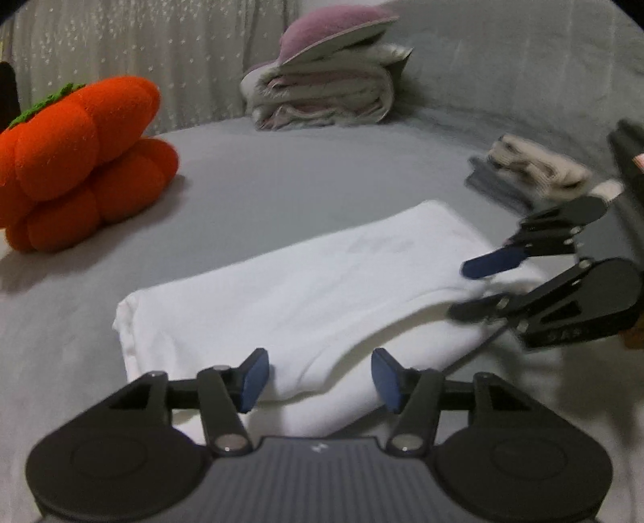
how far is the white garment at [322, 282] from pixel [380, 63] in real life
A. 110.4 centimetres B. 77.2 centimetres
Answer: A
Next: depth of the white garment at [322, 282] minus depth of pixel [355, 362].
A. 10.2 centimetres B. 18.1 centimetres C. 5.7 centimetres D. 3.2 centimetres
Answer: C
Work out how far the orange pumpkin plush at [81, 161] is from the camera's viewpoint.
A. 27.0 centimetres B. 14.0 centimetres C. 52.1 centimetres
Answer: A
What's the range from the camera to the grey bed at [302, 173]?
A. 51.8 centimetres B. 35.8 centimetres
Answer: A
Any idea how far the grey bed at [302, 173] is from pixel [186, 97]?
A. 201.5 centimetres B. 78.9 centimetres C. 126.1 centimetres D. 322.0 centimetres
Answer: A
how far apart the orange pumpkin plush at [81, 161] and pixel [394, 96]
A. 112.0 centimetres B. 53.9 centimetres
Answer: A
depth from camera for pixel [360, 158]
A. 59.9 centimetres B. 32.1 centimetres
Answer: A
